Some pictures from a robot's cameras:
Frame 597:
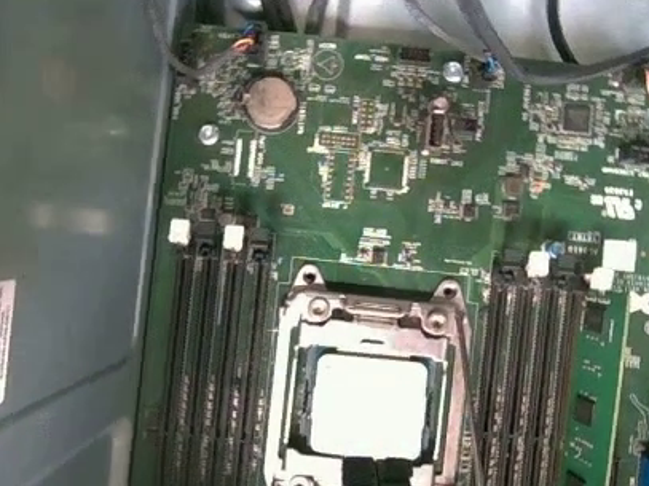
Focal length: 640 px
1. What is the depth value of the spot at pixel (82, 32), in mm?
174 mm
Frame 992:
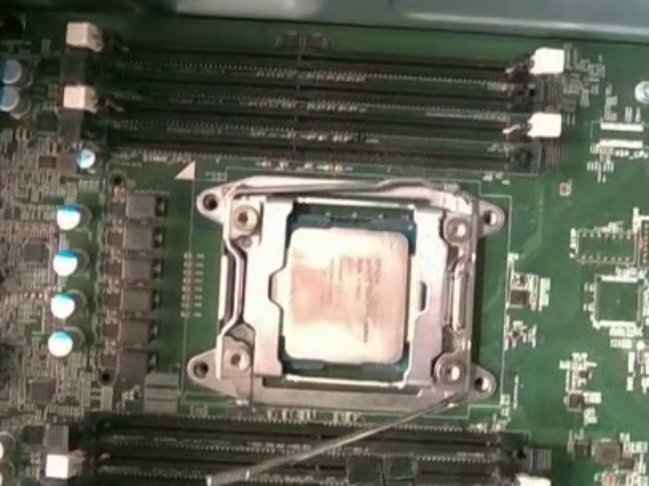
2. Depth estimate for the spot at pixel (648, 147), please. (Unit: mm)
213 mm
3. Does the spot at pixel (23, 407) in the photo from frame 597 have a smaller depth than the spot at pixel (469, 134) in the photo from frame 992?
Yes
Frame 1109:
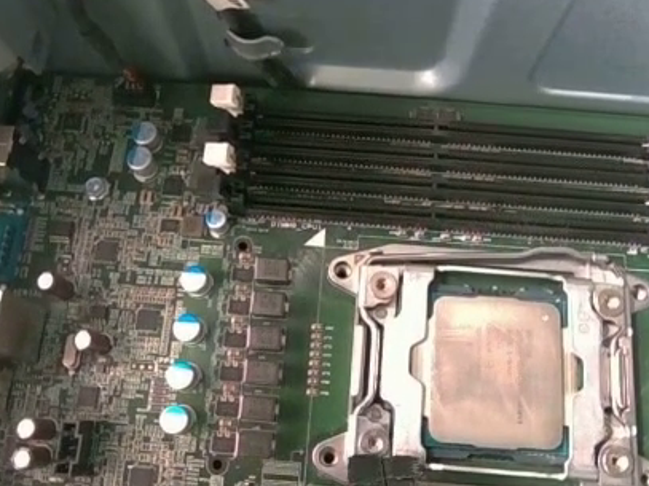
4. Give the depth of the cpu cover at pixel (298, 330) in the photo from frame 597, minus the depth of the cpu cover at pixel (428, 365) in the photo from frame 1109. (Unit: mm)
65 mm
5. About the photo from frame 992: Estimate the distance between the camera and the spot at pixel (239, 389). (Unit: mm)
211 mm
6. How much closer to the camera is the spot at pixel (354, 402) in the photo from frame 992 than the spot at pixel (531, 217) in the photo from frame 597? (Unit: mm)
40 mm
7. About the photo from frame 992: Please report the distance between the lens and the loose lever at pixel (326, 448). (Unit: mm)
208 mm
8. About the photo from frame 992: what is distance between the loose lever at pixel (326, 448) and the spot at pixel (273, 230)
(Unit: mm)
74 mm
